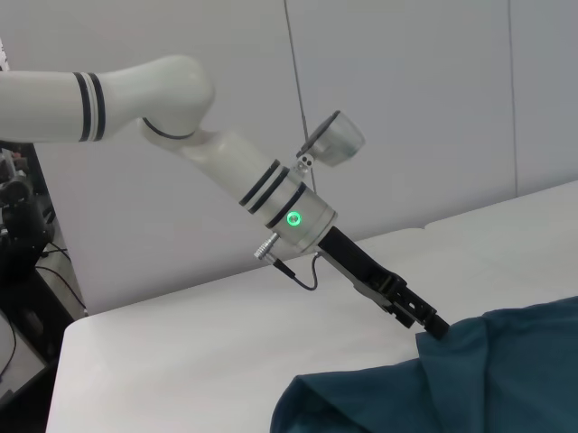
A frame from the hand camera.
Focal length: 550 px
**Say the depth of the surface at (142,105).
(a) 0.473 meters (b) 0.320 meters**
(a) 0.473 meters

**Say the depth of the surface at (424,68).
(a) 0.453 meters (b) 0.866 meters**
(b) 0.866 meters

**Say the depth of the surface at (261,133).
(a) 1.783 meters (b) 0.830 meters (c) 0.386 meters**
(b) 0.830 meters

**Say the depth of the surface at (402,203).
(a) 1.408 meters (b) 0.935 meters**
(b) 0.935 meters

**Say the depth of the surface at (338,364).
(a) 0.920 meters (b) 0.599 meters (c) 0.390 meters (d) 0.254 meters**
(b) 0.599 meters

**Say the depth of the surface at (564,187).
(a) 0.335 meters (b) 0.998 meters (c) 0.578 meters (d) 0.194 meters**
(b) 0.998 meters

